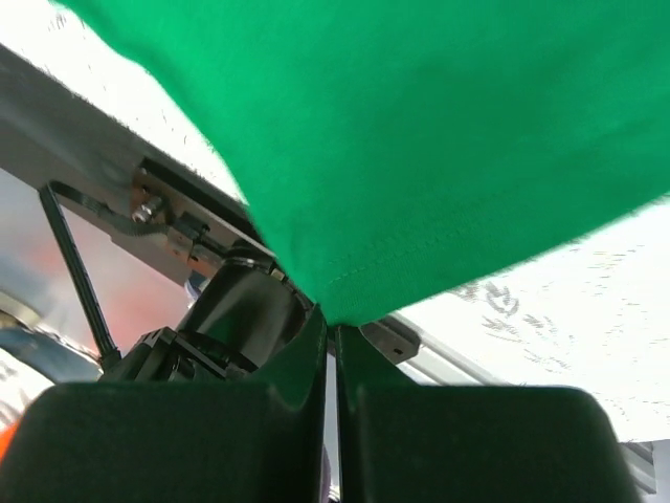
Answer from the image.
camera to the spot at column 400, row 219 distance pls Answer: Roughly 6.2 in.
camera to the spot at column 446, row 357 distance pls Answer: Roughly 10.3 in.
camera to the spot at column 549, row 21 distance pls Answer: Roughly 4.3 in.
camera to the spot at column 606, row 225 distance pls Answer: Roughly 5.9 in.
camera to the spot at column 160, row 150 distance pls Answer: Roughly 8.5 in.
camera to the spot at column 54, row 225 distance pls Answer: Roughly 8.4 in.
